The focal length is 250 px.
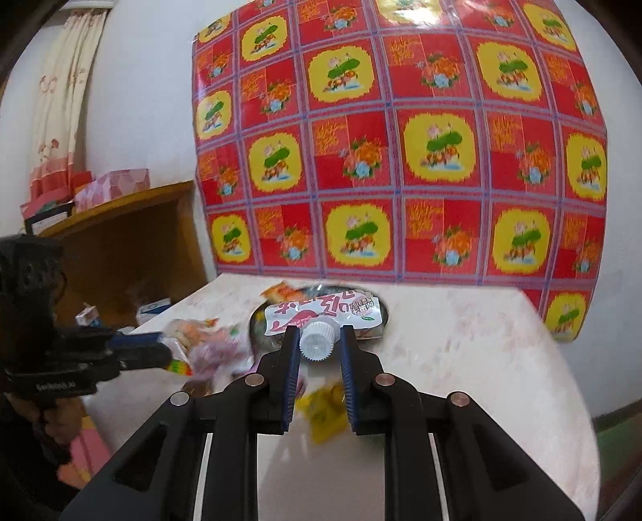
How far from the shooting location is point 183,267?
23.03 inches

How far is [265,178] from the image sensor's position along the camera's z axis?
450 mm

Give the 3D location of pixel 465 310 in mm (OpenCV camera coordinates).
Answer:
(198, 57, 295)

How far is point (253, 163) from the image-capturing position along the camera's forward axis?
1.462 feet

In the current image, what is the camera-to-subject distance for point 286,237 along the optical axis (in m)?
0.482

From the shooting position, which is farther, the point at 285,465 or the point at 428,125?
the point at 428,125

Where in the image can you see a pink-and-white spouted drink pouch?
[321,315]

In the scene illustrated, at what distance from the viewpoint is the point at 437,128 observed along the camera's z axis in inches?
11.94

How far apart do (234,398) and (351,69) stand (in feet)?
1.484

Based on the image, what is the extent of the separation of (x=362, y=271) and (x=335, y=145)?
229 millimetres

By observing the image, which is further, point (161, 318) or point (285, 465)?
point (161, 318)

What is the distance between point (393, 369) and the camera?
224mm

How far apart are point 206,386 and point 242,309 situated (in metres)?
0.184

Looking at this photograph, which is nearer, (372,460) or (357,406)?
(357,406)

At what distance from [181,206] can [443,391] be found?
626 millimetres

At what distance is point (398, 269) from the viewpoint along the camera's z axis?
0.418 m

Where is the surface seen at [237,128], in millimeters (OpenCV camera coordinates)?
(-172, -287, 425)

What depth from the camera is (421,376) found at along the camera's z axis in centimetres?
20.6
